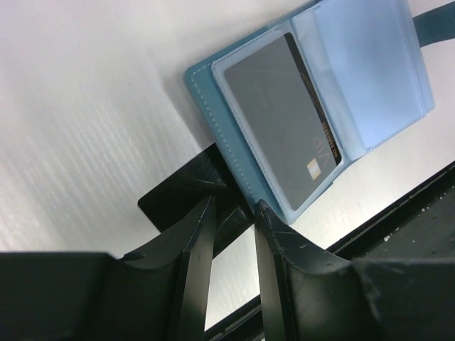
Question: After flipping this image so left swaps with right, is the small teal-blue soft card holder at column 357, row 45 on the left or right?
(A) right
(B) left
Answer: B

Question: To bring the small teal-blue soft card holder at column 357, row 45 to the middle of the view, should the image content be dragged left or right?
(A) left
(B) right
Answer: A

